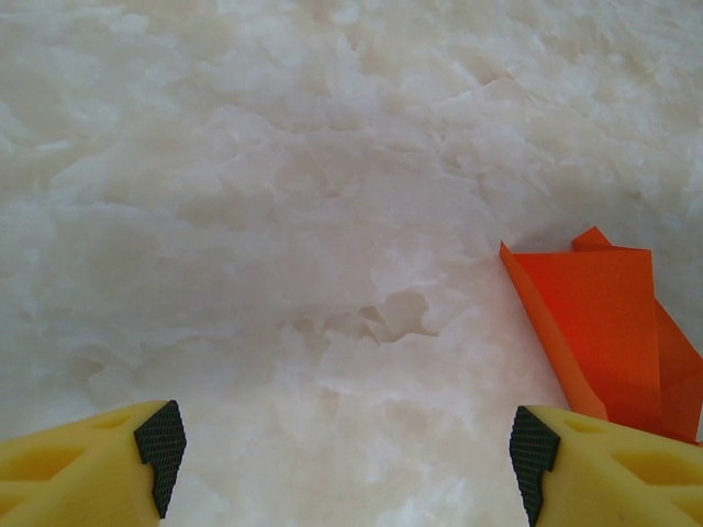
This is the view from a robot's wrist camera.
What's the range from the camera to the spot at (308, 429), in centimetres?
20.3
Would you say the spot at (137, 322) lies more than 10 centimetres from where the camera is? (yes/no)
Yes
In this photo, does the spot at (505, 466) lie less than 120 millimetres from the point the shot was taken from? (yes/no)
No
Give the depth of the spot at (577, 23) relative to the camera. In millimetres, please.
359
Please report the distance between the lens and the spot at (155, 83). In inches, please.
9.1
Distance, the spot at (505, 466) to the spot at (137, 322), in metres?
0.198
